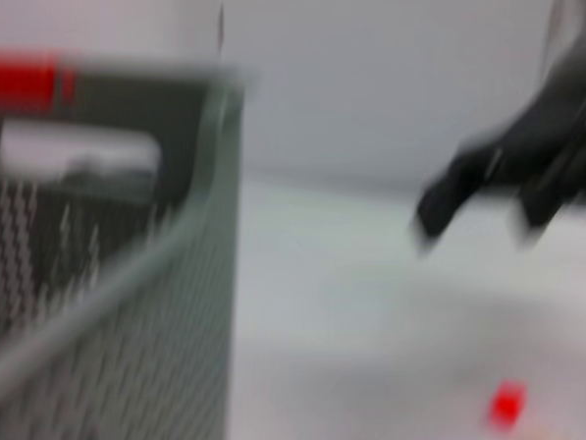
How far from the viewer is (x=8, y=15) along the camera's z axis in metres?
0.441

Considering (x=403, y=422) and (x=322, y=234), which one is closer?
(x=403, y=422)

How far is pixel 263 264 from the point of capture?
51.1 cm

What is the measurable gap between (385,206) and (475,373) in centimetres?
28.4

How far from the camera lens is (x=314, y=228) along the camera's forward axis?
1.914 ft

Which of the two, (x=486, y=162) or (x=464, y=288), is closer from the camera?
(x=486, y=162)

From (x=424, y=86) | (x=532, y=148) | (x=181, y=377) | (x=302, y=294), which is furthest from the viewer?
(x=424, y=86)

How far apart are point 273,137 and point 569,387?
0.522 m

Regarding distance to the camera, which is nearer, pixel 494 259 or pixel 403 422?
pixel 403 422

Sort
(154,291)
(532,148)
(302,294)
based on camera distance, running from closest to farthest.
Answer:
1. (154,291)
2. (532,148)
3. (302,294)

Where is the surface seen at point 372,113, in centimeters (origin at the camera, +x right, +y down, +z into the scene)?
(10.0, -13.5, 75.8)

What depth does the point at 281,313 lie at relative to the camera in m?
0.440

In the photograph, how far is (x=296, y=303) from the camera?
0.452m

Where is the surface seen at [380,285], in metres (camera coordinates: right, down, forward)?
(0.070, 0.052, 0.480)

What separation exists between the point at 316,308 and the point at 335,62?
40.1 cm

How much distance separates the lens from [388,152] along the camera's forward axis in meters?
0.771

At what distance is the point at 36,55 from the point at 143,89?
217 millimetres

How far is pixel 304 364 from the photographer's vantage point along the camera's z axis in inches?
15.11

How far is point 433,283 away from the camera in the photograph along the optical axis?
484 mm

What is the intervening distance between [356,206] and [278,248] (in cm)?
13.4

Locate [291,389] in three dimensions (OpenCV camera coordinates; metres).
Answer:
(-0.001, 0.102, 0.361)

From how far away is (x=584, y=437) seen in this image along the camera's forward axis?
0.328 meters

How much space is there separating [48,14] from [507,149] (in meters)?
0.382
